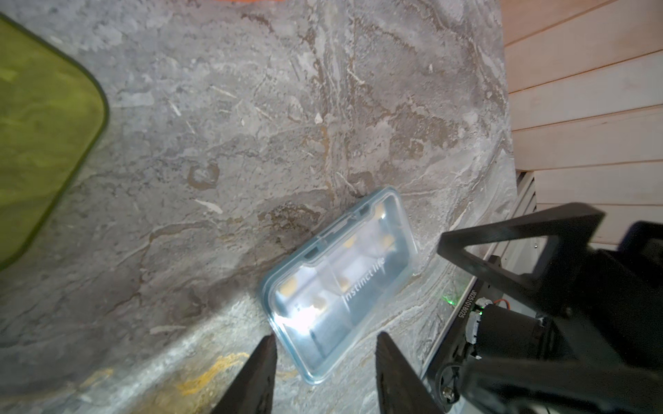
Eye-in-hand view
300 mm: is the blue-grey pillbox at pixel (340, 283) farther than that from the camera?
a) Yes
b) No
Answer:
b
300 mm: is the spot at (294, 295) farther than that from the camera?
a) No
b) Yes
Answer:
a
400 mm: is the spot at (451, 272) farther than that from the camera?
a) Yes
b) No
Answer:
b
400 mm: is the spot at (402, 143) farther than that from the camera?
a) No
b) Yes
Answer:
a
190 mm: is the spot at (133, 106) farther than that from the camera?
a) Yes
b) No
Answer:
b
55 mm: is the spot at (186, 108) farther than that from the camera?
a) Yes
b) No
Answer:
a
